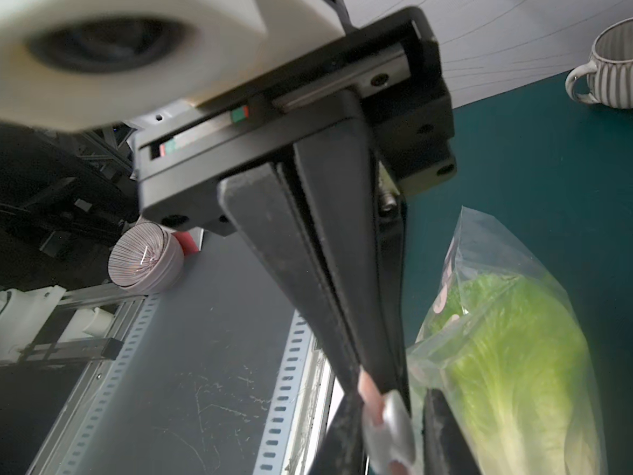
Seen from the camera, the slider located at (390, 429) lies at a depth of 9.1 cm.
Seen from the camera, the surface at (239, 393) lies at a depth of 53.4 cm.
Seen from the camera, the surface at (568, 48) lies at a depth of 48.0 cm.
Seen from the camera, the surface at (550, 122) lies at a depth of 47.1 cm.
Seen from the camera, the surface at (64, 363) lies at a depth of 82.9 cm.
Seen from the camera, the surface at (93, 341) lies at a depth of 81.9 cm.
